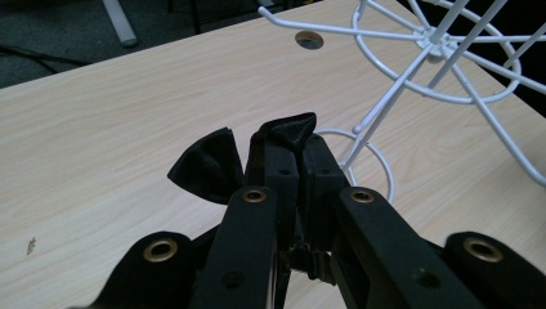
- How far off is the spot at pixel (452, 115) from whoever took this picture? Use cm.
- The spot at pixel (452, 115) sits 42.5 cm from the camera.
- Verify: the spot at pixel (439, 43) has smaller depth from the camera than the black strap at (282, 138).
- No.
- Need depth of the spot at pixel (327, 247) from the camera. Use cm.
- The spot at pixel (327, 247) lies at roughly 8.7 cm from the camera.
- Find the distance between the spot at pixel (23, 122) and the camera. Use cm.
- The distance between the lens and the spot at pixel (23, 122) is 33.1 cm.
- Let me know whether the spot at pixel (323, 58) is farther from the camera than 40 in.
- No.
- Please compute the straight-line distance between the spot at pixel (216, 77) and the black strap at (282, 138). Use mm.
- The vector from the spot at pixel (216, 77) to the black strap at (282, 138) has a length of 328 mm.
